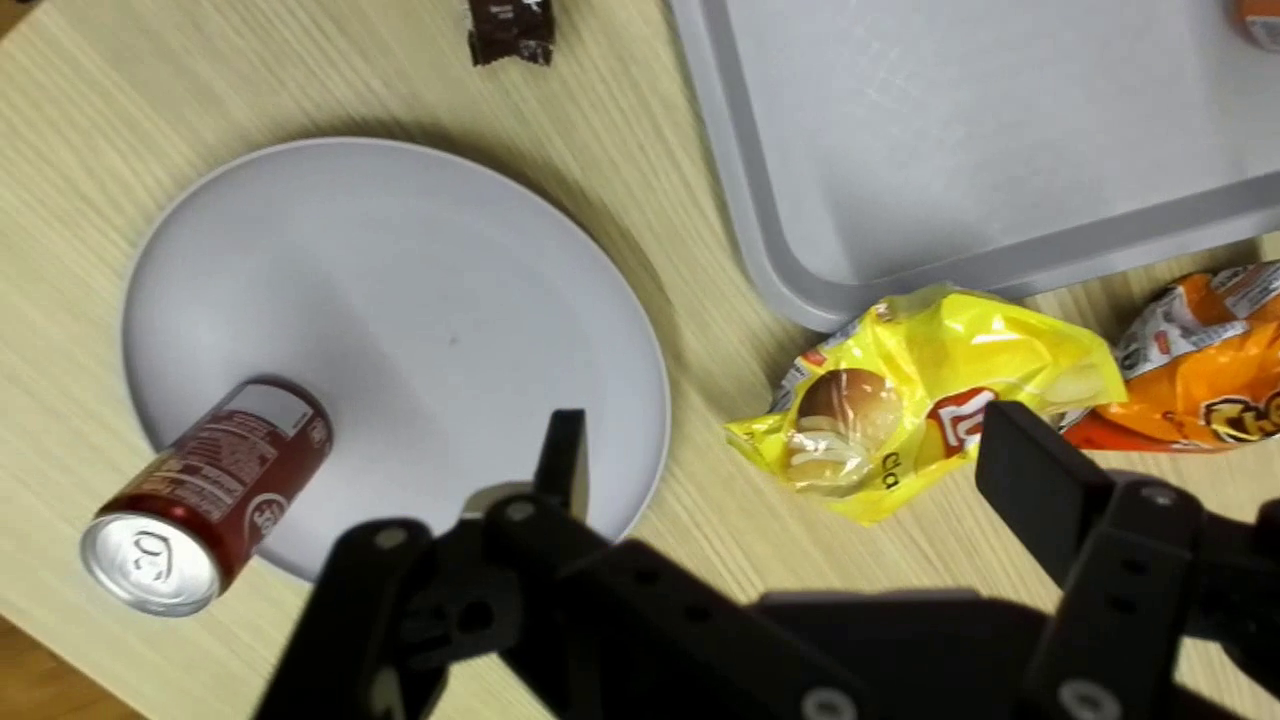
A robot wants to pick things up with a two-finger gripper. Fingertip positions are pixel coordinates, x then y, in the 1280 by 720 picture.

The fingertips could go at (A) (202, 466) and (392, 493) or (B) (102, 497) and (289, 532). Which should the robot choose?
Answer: B

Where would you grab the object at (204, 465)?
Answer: [[111, 461], [274, 567]]

